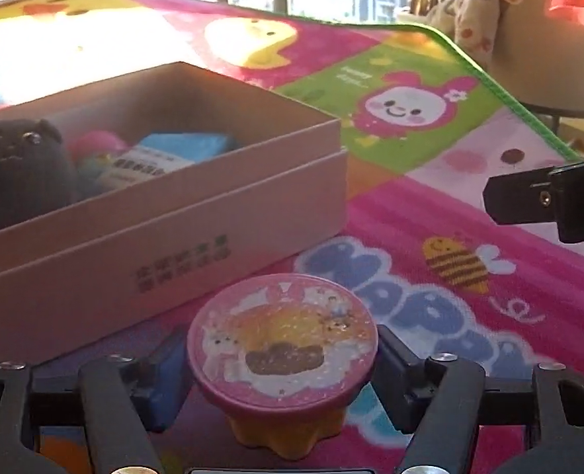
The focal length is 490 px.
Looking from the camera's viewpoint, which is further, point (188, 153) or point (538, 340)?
point (188, 153)

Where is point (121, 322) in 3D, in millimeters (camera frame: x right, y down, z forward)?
(-74, 38, 206)

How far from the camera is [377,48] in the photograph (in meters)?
0.509

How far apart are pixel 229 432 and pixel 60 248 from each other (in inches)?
3.66

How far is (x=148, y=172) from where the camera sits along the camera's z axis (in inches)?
9.67

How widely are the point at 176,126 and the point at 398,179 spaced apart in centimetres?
17.8

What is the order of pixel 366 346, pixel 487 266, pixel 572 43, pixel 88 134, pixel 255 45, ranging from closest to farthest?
pixel 366 346 < pixel 487 266 < pixel 88 134 < pixel 255 45 < pixel 572 43

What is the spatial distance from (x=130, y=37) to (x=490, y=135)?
36.9 cm

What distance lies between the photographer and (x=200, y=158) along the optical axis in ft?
0.851

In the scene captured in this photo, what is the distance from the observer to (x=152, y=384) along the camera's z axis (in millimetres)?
97

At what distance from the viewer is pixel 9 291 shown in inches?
6.52

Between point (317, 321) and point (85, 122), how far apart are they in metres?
0.281

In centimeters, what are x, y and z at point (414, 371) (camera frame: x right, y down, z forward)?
(2.7, 3.0, 10.5)

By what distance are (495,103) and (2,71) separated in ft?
1.492

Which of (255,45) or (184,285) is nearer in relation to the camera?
(184,285)

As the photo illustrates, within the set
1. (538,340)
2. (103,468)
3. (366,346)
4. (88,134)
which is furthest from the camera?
(88,134)

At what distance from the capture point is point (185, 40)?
49.4 centimetres

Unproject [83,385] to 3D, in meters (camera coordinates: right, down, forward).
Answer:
(-0.039, 0.028, 0.084)

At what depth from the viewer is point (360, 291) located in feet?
0.758

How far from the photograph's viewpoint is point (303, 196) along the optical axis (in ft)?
0.785

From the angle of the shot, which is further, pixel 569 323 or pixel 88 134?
pixel 88 134

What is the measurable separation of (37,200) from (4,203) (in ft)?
0.054

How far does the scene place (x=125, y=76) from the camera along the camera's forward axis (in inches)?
13.34
